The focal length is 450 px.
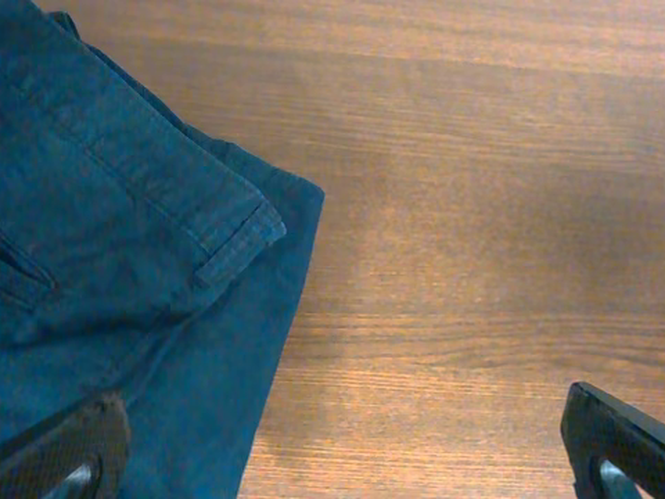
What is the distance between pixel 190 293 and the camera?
0.215 m

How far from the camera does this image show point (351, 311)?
323mm

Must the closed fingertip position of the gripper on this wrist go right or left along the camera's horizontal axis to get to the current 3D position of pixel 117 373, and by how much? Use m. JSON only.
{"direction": "left", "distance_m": 0.090}

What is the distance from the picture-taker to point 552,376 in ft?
1.011

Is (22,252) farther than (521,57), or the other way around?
(521,57)

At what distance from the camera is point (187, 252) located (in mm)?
211

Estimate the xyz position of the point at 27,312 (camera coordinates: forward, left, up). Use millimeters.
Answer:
(187, 124, -26)

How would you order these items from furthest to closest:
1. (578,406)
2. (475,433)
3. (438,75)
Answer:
(438,75) → (475,433) → (578,406)

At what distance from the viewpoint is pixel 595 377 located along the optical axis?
0.308m

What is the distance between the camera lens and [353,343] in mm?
315

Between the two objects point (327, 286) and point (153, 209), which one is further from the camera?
point (327, 286)

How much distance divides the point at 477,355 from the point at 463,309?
3.4cm

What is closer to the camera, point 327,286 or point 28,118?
point 28,118

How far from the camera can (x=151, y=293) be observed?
0.203 metres

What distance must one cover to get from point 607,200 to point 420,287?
180mm

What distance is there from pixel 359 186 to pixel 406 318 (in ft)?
0.368

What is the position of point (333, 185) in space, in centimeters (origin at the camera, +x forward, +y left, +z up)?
(36.2, -0.1, 5.2)

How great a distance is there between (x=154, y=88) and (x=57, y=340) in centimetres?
28.2

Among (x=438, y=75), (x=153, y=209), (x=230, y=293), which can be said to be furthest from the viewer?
(x=438, y=75)

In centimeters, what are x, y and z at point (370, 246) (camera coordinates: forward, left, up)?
(34.2, -2.9, 0.3)

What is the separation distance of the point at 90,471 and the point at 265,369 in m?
0.163

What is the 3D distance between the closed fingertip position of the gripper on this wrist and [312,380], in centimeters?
21.7

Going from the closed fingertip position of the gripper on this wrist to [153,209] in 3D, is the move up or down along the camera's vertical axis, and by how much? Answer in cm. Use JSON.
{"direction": "up", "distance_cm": 5.3}

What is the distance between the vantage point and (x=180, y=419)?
21.9 cm

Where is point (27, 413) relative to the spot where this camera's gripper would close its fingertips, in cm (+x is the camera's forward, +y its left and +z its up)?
(7.0, 11.3, -2.5)

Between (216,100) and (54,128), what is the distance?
0.184 meters

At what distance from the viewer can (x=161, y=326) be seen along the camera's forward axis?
0.208m
